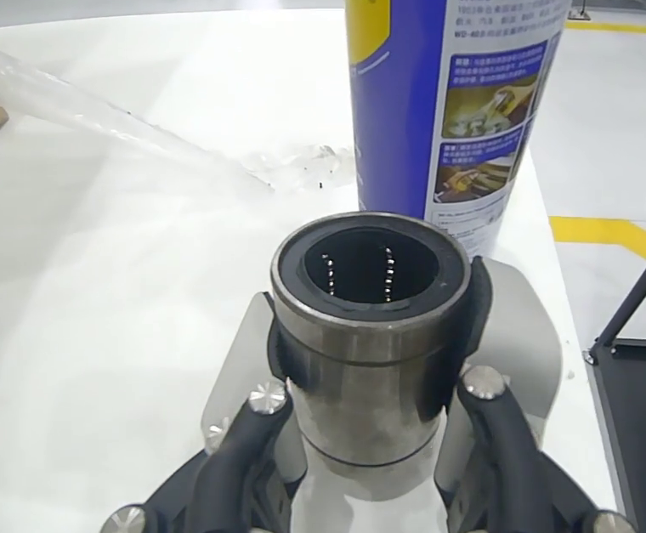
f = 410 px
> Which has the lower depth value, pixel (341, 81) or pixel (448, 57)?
Pixel (448, 57)
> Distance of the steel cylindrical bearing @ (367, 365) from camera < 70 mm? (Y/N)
N
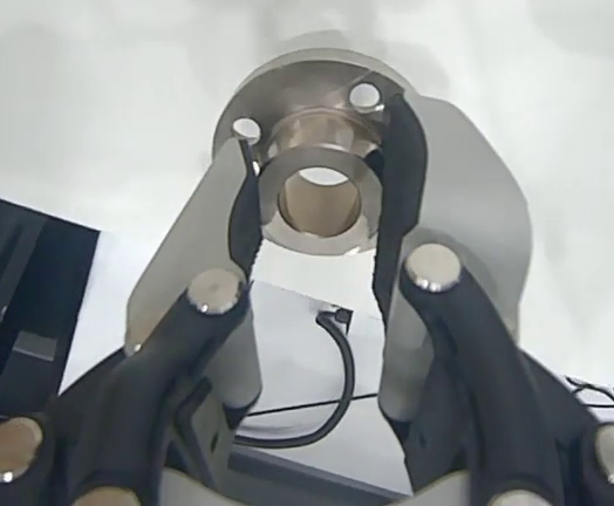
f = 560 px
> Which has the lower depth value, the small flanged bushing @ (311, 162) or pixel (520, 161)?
The small flanged bushing @ (311, 162)
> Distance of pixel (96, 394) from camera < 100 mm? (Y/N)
Y
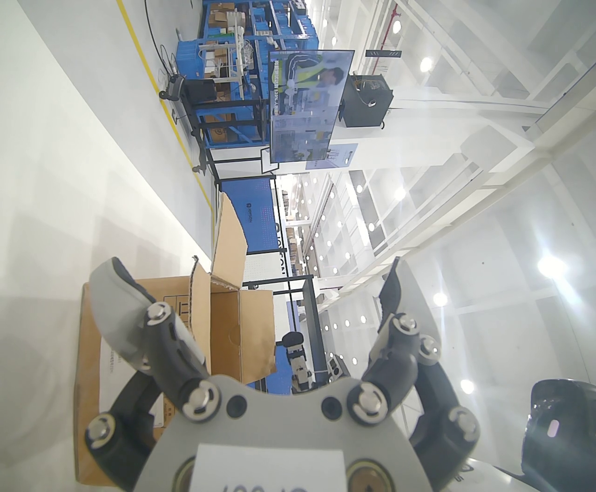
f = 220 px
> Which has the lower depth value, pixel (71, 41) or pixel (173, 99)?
Pixel (71, 41)
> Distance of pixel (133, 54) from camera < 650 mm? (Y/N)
N
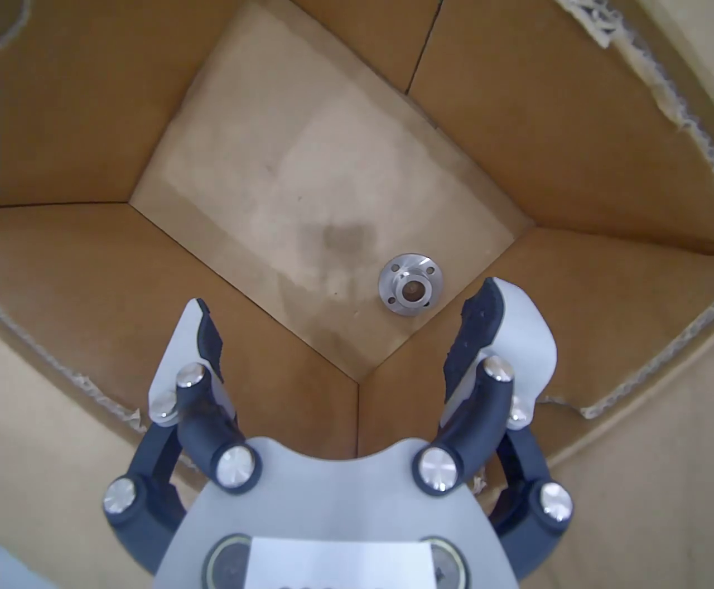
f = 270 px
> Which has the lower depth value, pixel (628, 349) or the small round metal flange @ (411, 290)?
Pixel (628, 349)
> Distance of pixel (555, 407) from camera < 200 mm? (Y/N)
Y
